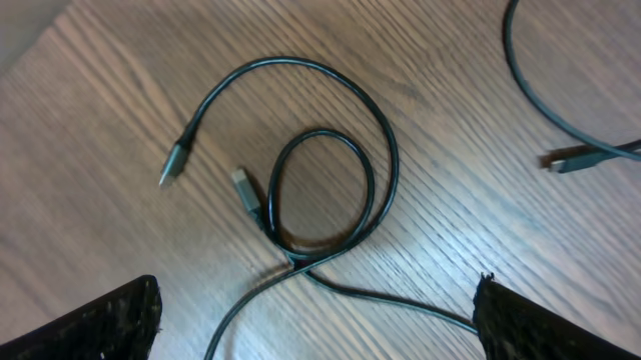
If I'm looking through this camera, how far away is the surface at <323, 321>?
Approximately 8.6 in.
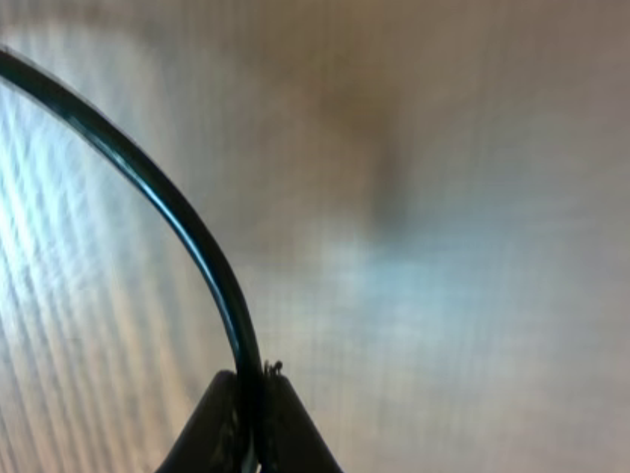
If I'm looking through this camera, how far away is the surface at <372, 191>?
Approximately 5.0 in.
